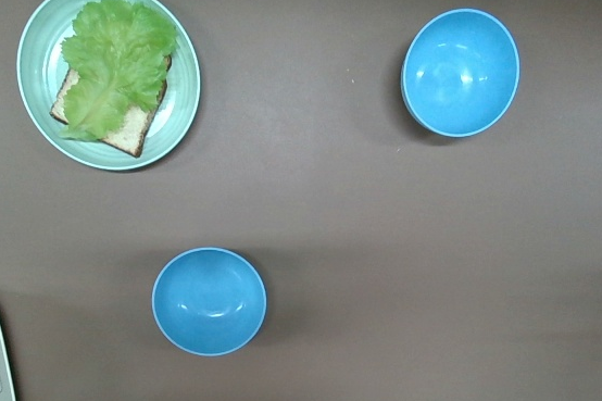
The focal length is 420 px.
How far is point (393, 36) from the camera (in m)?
0.50
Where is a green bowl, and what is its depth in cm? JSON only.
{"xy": [42, 67], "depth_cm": 47.6}
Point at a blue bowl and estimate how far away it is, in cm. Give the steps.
Pixel: (461, 72)
Opposite edges: (402, 72), (518, 72)
Size in the image = 518 - 402 = 116 px
Real size: about 12.8 cm
Depth = focal length * real size / size in the image = 420 * 12.8 / 116 = 46.3 cm
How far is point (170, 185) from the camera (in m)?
0.52
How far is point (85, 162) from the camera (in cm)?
48.6
